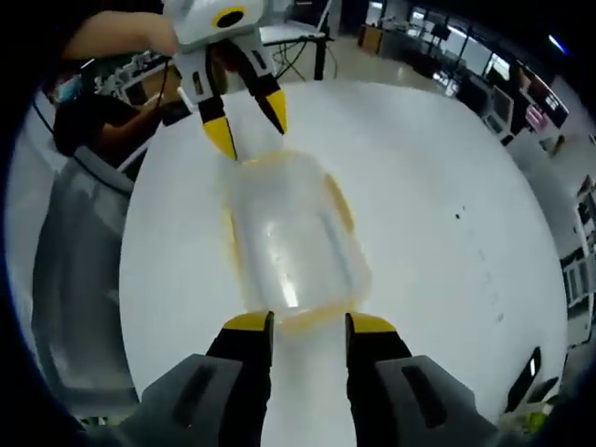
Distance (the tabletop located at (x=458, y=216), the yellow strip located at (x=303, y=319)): 305 mm.
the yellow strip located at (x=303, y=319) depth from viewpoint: 203 mm.
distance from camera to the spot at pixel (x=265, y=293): 215 mm.
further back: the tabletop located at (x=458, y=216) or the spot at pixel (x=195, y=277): The tabletop located at (x=458, y=216).
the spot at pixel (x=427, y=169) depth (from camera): 315 mm.
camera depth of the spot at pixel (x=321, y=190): 280 mm.
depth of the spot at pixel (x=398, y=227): 258 mm.
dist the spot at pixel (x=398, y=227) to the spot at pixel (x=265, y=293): 196 mm.
